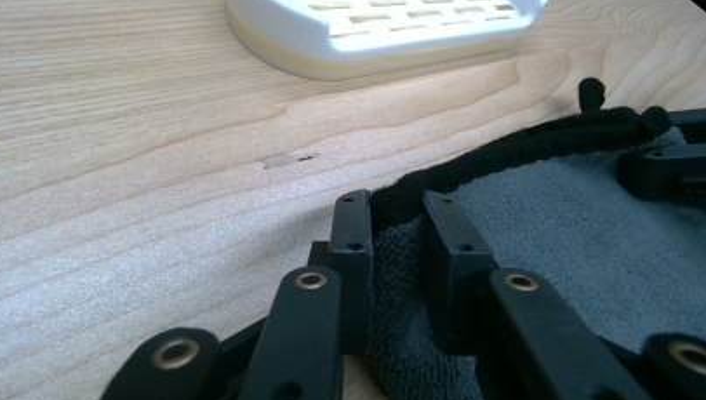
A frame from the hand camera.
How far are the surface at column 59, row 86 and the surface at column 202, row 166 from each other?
48 millimetres
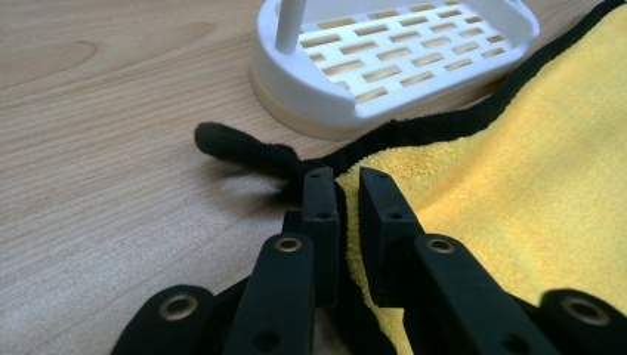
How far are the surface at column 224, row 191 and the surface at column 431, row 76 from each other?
110 millimetres
